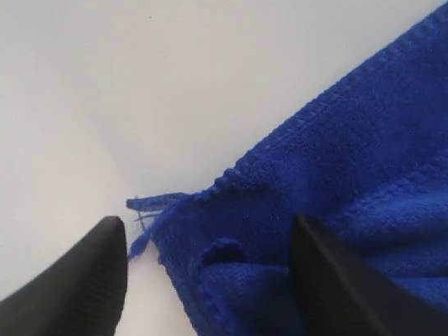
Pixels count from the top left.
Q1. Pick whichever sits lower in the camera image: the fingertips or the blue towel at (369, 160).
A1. The fingertips

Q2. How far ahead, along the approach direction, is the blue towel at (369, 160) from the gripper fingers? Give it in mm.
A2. 27 mm

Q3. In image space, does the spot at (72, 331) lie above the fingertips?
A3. Nope

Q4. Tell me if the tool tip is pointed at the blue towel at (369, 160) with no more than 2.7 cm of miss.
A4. Nope

